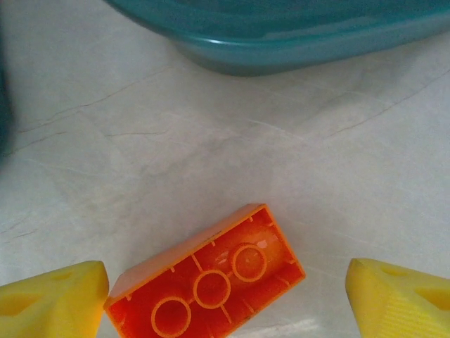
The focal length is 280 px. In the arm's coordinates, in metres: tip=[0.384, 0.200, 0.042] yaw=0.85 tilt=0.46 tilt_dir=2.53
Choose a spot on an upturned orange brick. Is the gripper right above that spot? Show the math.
Upturned orange brick: pixel (207, 285)
Going straight down, the gripper lands at: (226, 268)
Offset right in the image ≈ -0.007 m
Offset up in the image ≈ -0.006 m
Image right, in the arm's axes = (cos(yaw), sin(yaw)) = (cos(0.85), sin(0.85)) = (0.660, 0.751)
Image up, in the arm's axes = (-sin(yaw), cos(yaw)) = (-0.751, 0.660)
Move = offset right · image right + offset up · image up = -0.007 · (0.660, 0.751) + (-0.006) · (-0.751, 0.660) = (0.000, -0.009) m
New position = tip + move = (0.384, 0.200) + (0.000, -0.009) = (0.384, 0.191) m
Length of the move = √(0.000² + (-0.009)²) = 0.009 m
Lined up (within 0.02 m)? 0.009 < 0.02, so yes
